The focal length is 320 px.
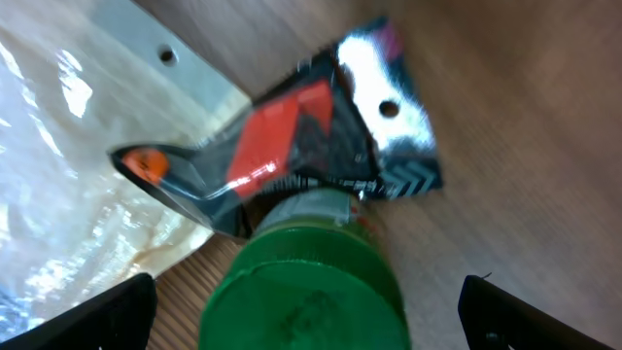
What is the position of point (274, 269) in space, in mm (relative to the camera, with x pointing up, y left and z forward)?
(-27, 9, 89)

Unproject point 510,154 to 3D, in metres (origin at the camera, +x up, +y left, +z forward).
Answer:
(0.010, -0.098, 0.151)

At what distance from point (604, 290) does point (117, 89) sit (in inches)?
10.33

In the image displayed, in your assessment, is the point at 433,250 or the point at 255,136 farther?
the point at 433,250

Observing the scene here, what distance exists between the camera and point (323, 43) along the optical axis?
15.3cm

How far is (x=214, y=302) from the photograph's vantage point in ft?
0.306

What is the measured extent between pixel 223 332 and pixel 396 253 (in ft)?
0.342

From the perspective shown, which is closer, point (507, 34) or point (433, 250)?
point (507, 34)

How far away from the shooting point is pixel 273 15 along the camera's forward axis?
15.3 centimetres

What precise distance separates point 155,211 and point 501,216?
0.567 ft

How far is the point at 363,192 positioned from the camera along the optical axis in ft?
0.496

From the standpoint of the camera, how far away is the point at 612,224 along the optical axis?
151mm

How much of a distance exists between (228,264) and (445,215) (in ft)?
0.407

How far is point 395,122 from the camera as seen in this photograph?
143 millimetres

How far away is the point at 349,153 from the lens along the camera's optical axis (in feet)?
0.474

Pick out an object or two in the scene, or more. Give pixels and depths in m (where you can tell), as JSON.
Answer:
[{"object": "green-capped container", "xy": [306, 291], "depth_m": 0.089}, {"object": "clear white pouch", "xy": [67, 185]}]

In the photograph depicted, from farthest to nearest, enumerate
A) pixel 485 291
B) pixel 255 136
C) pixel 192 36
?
1. pixel 192 36
2. pixel 255 136
3. pixel 485 291

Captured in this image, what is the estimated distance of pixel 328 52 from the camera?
0.148 meters
